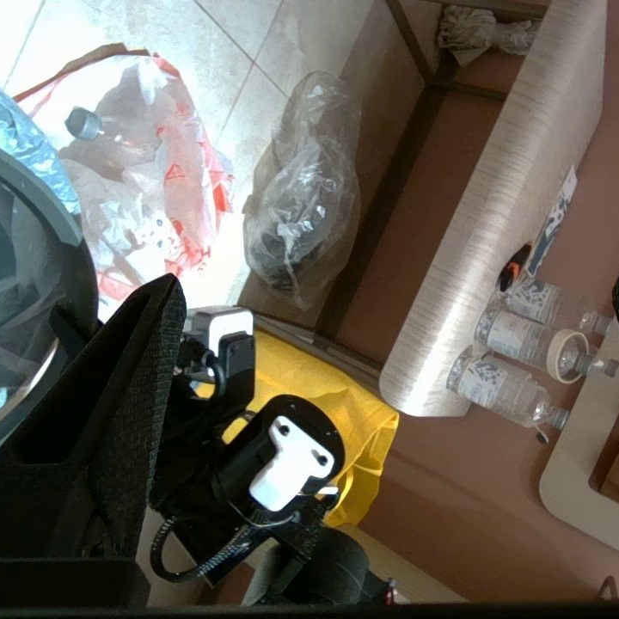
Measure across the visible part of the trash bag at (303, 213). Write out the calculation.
Real size ≈ 36.1 cm
Opposite edges: (274, 292), (348, 95)
Size in pixels = √((348 - 274)² + (292 - 95)²) = 210 px
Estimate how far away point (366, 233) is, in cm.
124.0
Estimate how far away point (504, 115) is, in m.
0.78
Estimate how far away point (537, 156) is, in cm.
79.4
